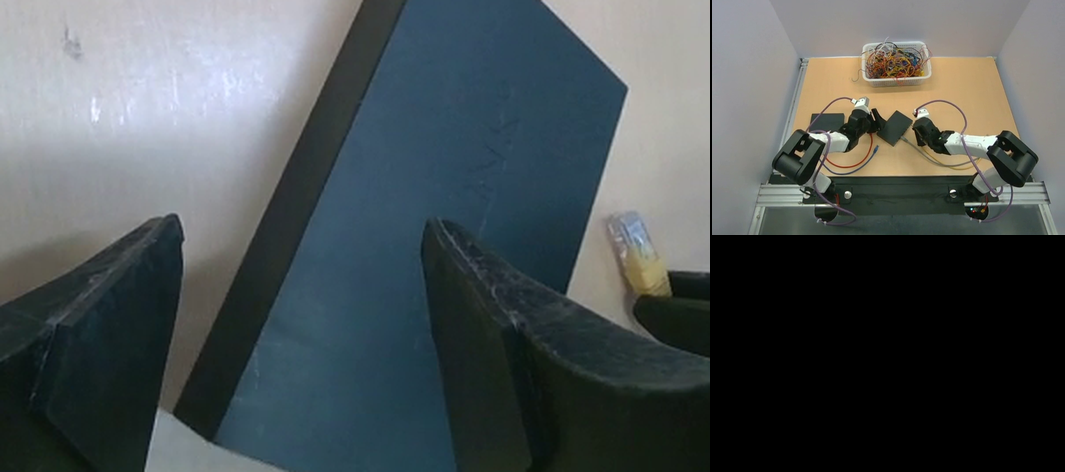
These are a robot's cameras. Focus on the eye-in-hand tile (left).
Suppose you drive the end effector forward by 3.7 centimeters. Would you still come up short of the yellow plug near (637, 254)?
Yes
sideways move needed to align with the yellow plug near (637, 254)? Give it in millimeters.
129 millimeters to the right
